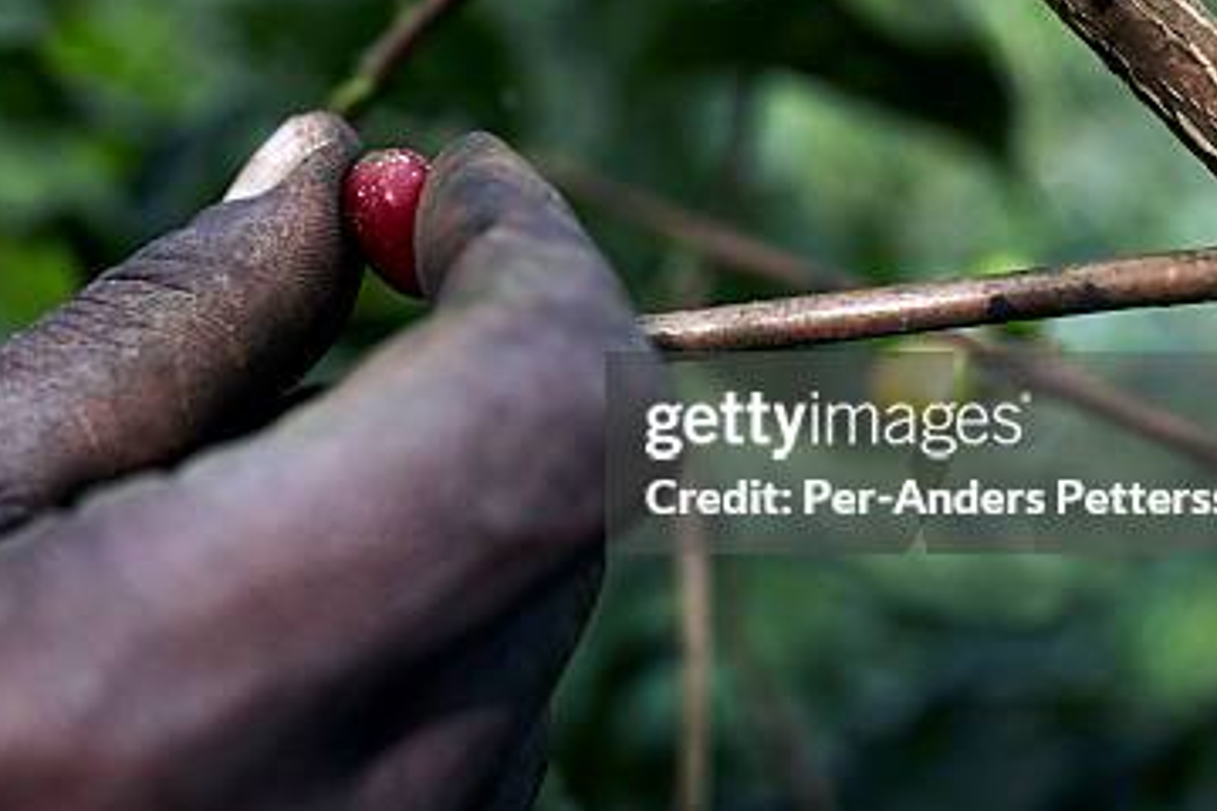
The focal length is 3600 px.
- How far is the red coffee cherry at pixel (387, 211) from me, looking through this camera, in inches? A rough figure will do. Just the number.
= 14
